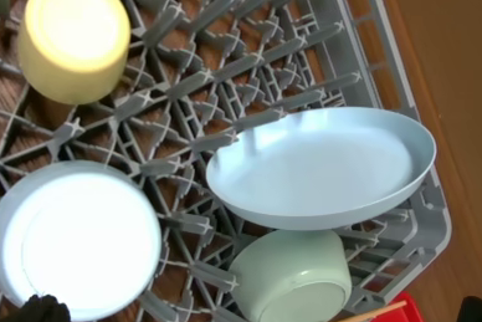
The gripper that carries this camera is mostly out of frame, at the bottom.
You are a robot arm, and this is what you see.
distance, fingertips to the wooden stick - 31.6 cm
the bowl at [291, 292] horizontal side vs hand - right
the bowl at [291, 292] approach depth from the gripper tips - 18.2 cm
